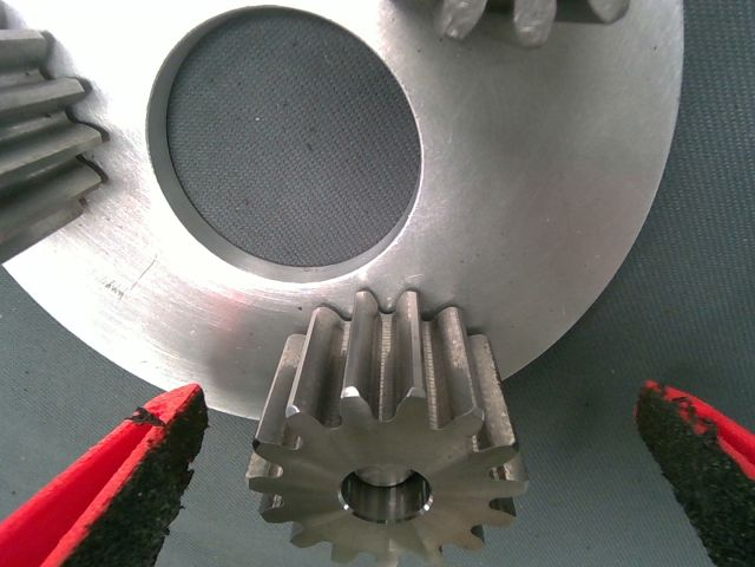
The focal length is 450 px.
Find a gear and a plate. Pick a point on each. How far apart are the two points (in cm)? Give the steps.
Gear: at (388, 454), depth ≈ 7.5 cm
Plate: at (555, 214), depth ≈ 8.5 cm
Offset across the image ≈ 5.2 cm
Depth offset = 8.5 - 7.5 = 1.0 cm
Straight-line distance = √(offset across the image² + depth offset²) = √(5.2² + 1.0²) = 5.3 cm
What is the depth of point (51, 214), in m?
0.08
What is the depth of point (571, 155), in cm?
8.0
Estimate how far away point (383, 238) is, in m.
0.10
